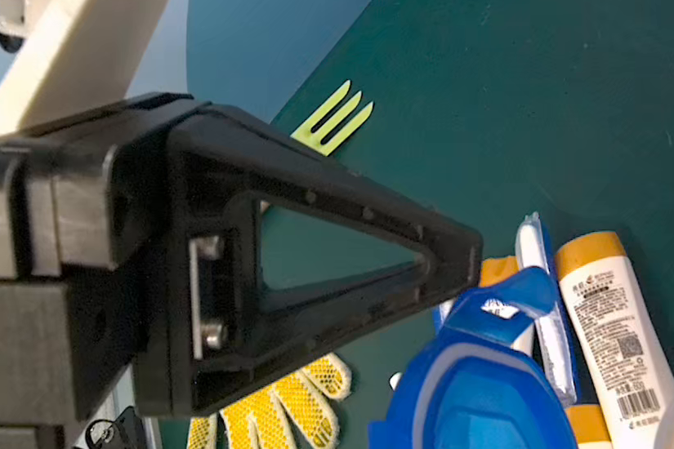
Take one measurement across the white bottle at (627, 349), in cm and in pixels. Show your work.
Real span ≈ 3.8 cm
Edges: (587, 363), (657, 339)
Span in pixels = √((657 − 587)² + (363 − 339)²) = 74 px
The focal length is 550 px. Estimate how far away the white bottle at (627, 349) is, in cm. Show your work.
Depth = focal length × real span ÷ span in pixels = 550 × 3.8 ÷ 74 = 28.2 cm
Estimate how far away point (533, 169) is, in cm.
40.9
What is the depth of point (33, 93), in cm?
10.8
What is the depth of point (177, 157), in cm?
11.8
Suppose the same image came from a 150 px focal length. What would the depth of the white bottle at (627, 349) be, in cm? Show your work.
Depth = focal length × real span ÷ span in pixels = 150 × 3.8 ÷ 74 = 7.7 cm
